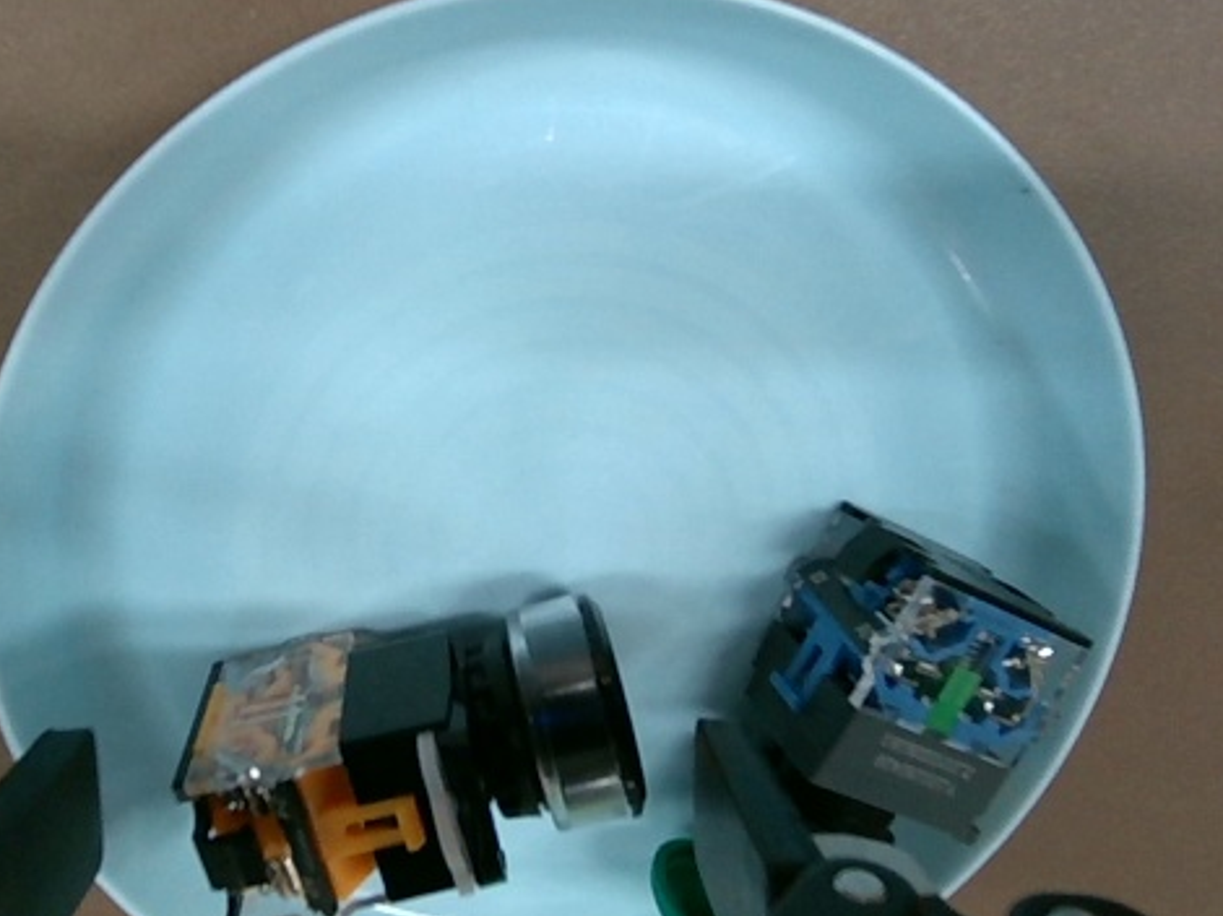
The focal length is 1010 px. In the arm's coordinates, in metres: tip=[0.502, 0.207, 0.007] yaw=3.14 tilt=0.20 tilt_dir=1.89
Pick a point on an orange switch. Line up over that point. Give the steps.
Orange switch: pixel (394, 755)
Going straight down, the gripper lands at: (403, 743)
Gap right in the picture ≈ -0.001 m
Gap up in the picture ≈ 0.010 m
Picture right, in the arm's axes = (cos(yaw), sin(yaw)) = (cos(3.14), sin(3.14)) = (-1.000, 0.002)
Picture up, in the arm's axes = (-sin(yaw), cos(yaw)) = (-0.002, -1.000)
Move = gap right × picture right + gap up × picture up = -0.001 × (-1.000, 0.002) + 0.010 × (-0.002, -1.000) = (0.001, -0.010) m
New position = tip + move = (0.502, 0.207) + (0.001, -0.010) = (0.503, 0.197) m
Length of the move = √(0.001² + (-0.010)²) = 0.010 m
Already lined up (within 0.02 m)? 0.010 < 0.02, so yes
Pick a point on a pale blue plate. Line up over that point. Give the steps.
Pale blue plate: pixel (537, 248)
Going straight down, the gripper lands at: (403, 743)
Gap right in the picture ≈ 0.024 m
Gap up in the picture ≈ 0.078 m
Picture right, in the arm's axes = (cos(yaw), sin(yaw)) = (cos(3.14), sin(3.14)) = (-1.000, 0.002)
Picture up, in the arm's axes = (-sin(yaw), cos(yaw)) = (-0.002, -1.000)
Move = gap right × picture right + gap up × picture up = 0.024 × (-1.000, 0.002) + 0.078 × (-0.002, -1.000) = (-0.024, -0.078) m
New position = tip + move = (0.502, 0.207) + (-0.024, -0.078) = (0.478, 0.129) m
Length of the move = √((-0.024)² + (-0.078)²) = 0.082 m
Already lined up (within 0.02 m)? 0.082 ≥ 0.02, so no
